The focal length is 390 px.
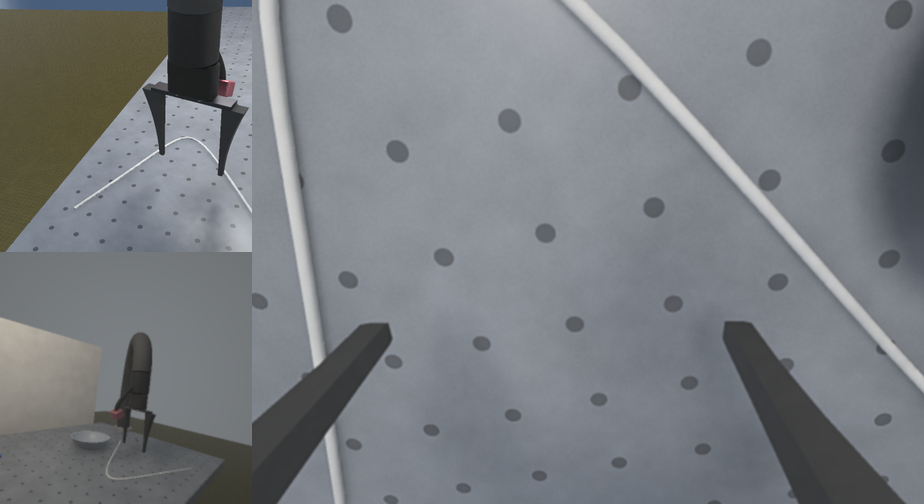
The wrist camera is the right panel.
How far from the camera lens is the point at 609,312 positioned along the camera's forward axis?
15.4 centimetres

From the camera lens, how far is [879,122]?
123mm

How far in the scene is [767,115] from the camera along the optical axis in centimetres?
12.4

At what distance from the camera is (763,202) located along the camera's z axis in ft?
0.426

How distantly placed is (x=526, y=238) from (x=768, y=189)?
3.45 inches

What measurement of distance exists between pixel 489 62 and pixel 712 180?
0.082m

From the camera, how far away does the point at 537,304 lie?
15.4cm

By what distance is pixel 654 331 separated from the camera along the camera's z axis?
0.157 meters

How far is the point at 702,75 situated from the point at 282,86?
0.131 meters

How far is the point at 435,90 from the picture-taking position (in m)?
0.125

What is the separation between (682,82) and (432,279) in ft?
0.374

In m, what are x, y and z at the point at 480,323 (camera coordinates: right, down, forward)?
(-0.043, 0.029, 0.158)

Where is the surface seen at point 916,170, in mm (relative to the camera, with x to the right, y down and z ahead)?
(111, -27, 129)

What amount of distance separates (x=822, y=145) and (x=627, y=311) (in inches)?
3.52

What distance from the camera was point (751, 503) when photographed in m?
0.193

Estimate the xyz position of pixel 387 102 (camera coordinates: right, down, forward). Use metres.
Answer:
(-0.065, -0.048, 0.127)

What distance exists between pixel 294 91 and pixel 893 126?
0.193 m

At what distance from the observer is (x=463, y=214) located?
0.461ft
